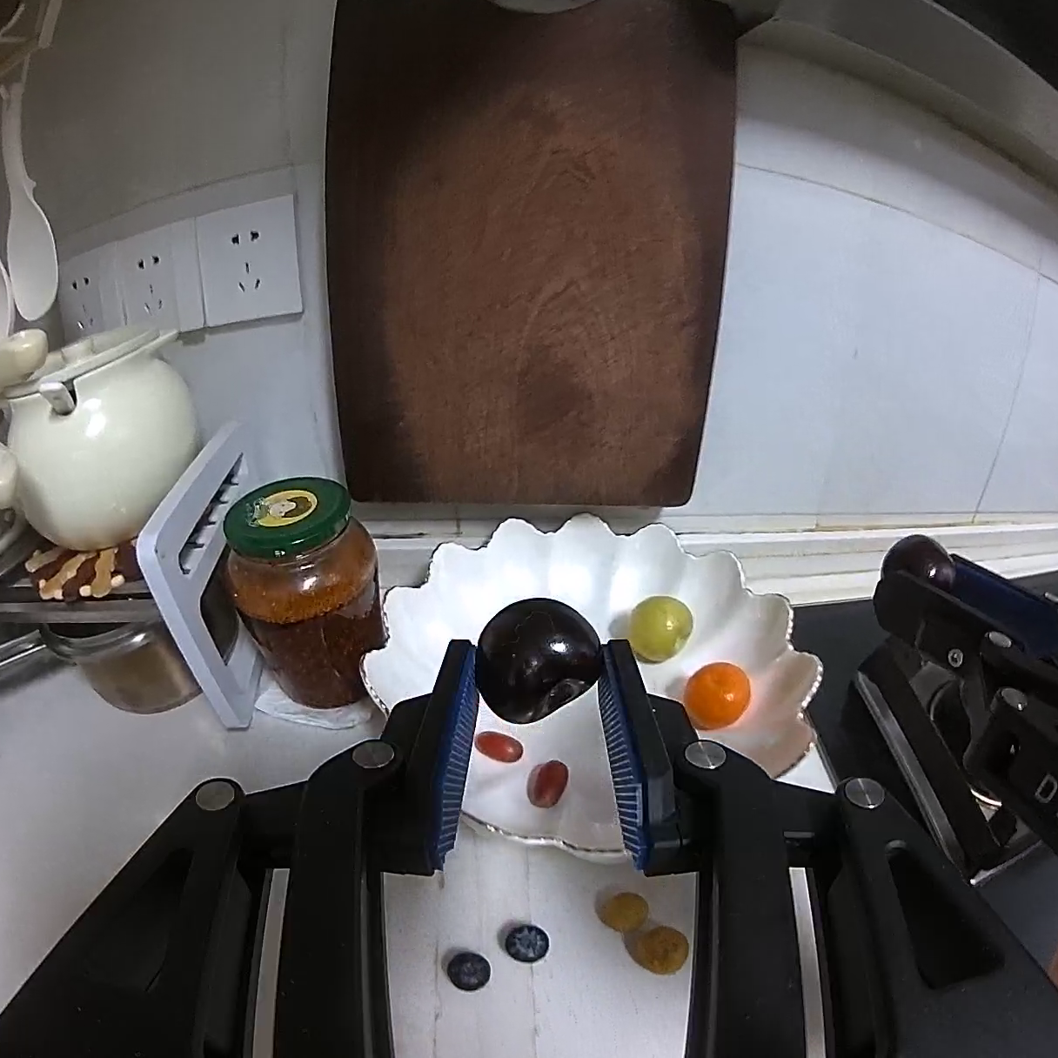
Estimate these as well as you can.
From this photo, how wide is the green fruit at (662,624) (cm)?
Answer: 4.6 cm
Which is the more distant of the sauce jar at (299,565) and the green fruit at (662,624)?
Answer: the green fruit
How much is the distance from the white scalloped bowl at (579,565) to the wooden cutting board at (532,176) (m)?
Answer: 0.297 m
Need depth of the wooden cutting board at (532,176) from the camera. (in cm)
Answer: 28.6 cm
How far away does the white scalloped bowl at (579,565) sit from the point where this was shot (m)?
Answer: 0.438 m
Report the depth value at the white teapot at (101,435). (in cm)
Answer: 24.1 cm
